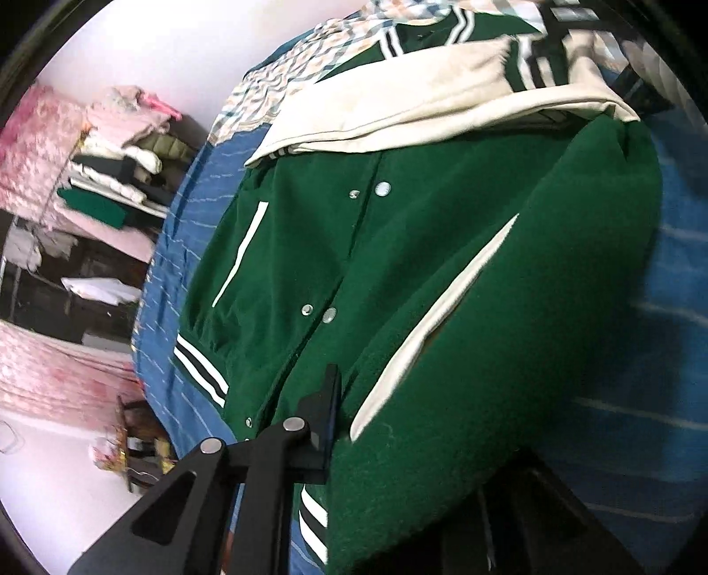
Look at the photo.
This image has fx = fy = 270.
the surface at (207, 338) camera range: 0.317 m
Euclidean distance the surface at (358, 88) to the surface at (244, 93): 0.801 m
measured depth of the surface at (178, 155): 1.215 m
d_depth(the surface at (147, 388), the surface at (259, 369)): 0.211 m
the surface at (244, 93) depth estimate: 0.743 m
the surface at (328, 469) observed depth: 0.062 m
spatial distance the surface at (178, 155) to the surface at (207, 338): 1.564 m
